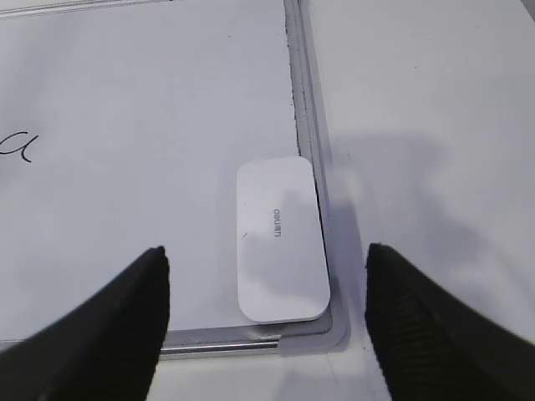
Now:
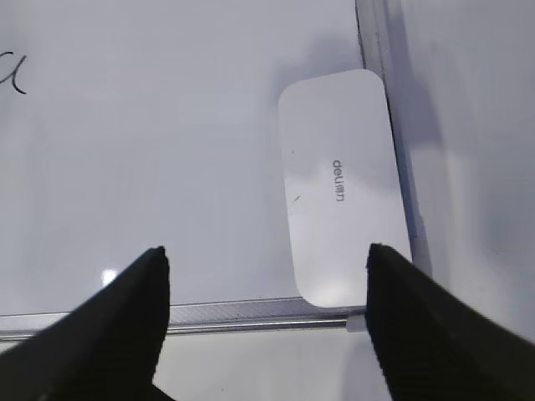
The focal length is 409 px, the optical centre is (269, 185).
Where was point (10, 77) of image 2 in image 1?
[20, 149]
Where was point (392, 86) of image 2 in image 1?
[320, 175]
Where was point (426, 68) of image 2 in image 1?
[344, 166]
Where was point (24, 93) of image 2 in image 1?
[30, 161]
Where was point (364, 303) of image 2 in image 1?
[291, 317]
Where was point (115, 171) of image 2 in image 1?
[95, 222]
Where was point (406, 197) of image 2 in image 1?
[328, 250]
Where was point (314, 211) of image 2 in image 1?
[257, 244]
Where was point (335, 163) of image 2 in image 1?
[275, 211]
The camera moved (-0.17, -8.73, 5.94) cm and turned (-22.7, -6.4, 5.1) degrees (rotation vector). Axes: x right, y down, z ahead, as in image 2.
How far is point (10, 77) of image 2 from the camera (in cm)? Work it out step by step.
Same point in image 1: (20, 149)
Lens distortion: small
Without the rotation = (20, 149) rotated by (22.7, 6.4, -5.1) degrees = (47, 1)
Shift in y = 1 - 77 = -76 px
Pixels from centre = 1 - 185 = -184 px
Depth = (focal length * move down - pixels from centre * move ahead) / shift = (409 * (-8.73) - (-184) * 5.94) / (-76) = (-3570.57 - (-1092.96)) / (-76) = -2477.61 / (-76) = 32.6 cm
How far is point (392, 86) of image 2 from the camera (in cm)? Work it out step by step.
Same point in image 1: (320, 175)
Lens distortion: small
Without the rotation = (320, 175) rotated by (22.7, 6.4, -5.1) degrees = (366, -8)
Shift in y = -8 - 86 = -94 px
Pixels from centre = -8 - 185 = -193 px
Depth = (focal length * move down - pixels from centre * move ahead) / shift = (409 * (-8.73) - (-193) * 5.94) / (-94) = (-3570.57 - (-1146.42)) / (-94) = -2424.15 / (-94) = 25.8 cm
